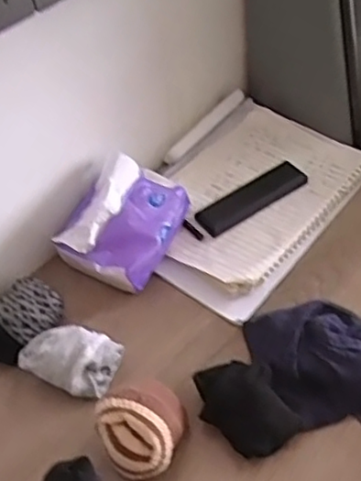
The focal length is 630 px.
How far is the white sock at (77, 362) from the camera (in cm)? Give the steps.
Opposite edges: (23, 347), (107, 391)
Physical span ≈ 9.1 cm
Span in pixels = √((107 - 23)² + (391 - 347)²) = 95 px
Depth = focal length · physical span / span in pixels = 630 · 9.1 / 95 = 60.3 cm
